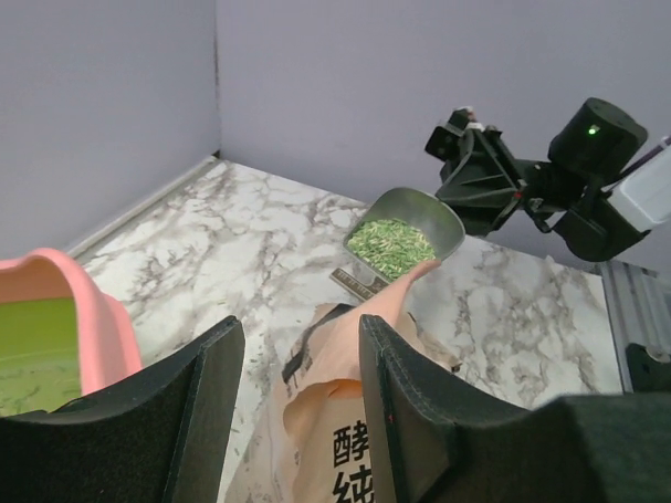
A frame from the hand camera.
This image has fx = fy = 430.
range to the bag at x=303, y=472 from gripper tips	10.0 centimetres
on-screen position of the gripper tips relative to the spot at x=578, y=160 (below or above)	below
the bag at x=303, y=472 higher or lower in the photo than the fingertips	lower
